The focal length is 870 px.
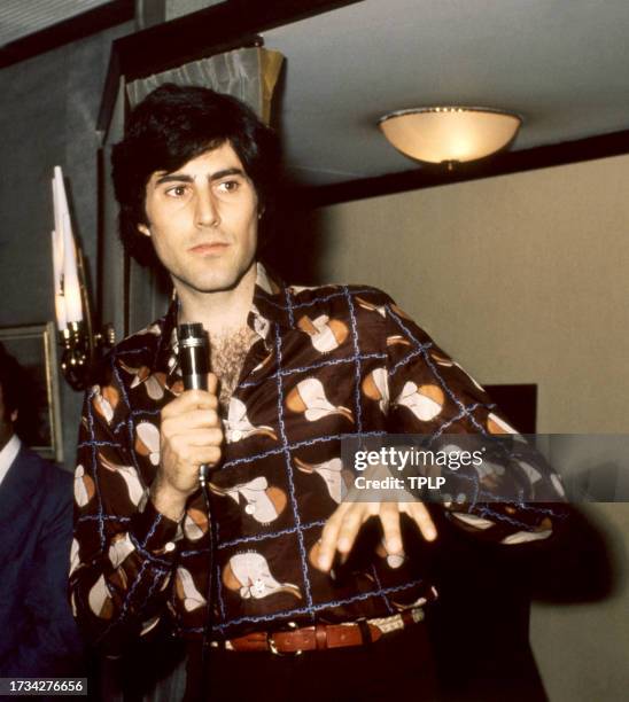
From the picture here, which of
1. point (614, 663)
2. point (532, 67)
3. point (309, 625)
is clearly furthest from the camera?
point (614, 663)

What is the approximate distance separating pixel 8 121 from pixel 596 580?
8.80 feet

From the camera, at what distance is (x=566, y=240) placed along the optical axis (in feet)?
9.86

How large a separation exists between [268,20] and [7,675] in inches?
57.8

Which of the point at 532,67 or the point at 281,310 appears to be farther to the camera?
the point at 532,67

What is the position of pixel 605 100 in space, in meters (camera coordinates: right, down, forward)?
(0.87, -0.75, 2.60)

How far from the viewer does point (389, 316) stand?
1.35 meters

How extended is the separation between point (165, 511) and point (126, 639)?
26cm

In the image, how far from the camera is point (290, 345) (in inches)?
53.2

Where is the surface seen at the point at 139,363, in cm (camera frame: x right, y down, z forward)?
(-28, 2, 141)

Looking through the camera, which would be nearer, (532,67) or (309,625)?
(309,625)

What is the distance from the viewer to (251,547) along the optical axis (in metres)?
1.25

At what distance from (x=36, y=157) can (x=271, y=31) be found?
4.90 feet

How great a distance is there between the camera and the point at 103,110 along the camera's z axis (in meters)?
2.66

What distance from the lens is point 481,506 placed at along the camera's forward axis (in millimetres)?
1146

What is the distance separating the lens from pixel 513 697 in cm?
315

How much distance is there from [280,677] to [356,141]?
227cm

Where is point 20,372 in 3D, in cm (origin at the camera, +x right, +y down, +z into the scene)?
(-102, 7, 303)

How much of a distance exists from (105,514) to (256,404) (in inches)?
10.9

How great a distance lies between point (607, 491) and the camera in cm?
286

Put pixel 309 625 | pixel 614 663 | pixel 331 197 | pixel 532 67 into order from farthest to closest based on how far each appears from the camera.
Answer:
pixel 331 197 > pixel 614 663 > pixel 532 67 > pixel 309 625

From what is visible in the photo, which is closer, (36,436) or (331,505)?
(331,505)

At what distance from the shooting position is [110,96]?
2.42m
